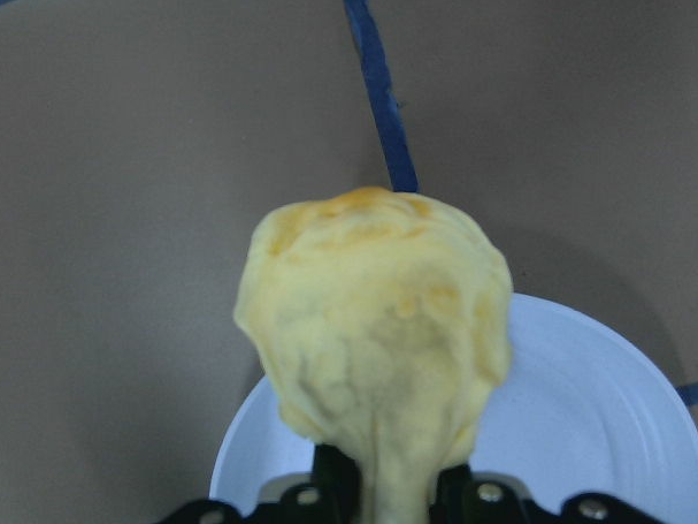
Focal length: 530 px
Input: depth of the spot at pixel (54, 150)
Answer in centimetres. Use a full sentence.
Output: The range from the camera to the spot at pixel (54, 150) is 21.6 centimetres.
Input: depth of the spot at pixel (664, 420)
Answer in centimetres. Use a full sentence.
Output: The range from the camera to the spot at pixel (664, 420) is 21.2 centimetres.
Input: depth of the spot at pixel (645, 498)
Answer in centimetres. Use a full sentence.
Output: The range from the camera to the spot at pixel (645, 498) is 22.7 centimetres.
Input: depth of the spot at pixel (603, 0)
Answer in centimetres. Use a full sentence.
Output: The range from the camera to the spot at pixel (603, 0) is 19.9 centimetres.
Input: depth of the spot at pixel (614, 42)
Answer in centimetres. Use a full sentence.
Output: The range from the camera to the spot at pixel (614, 42) is 20.2 centimetres.
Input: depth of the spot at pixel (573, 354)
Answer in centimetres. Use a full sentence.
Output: The range from the camera to the spot at pixel (573, 354) is 21.8 centimetres.
